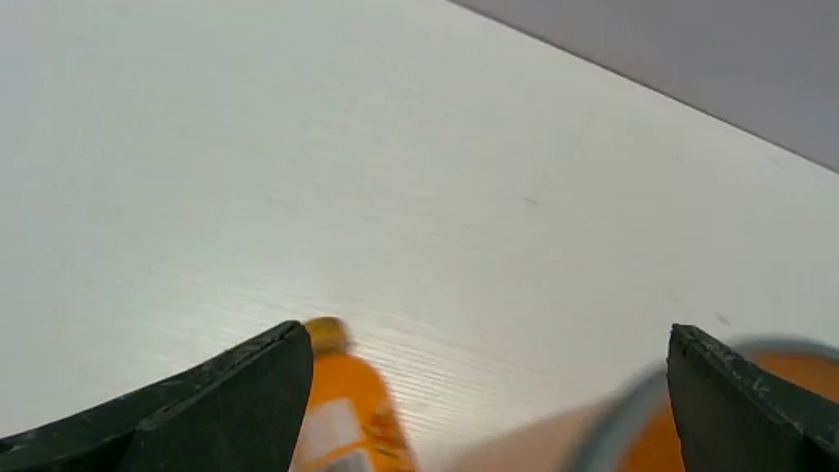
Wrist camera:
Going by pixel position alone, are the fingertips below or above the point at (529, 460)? Above
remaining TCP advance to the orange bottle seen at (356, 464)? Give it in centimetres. 6 cm
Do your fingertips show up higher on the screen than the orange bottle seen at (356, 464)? Yes
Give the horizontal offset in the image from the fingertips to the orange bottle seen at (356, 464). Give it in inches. Left 3 in
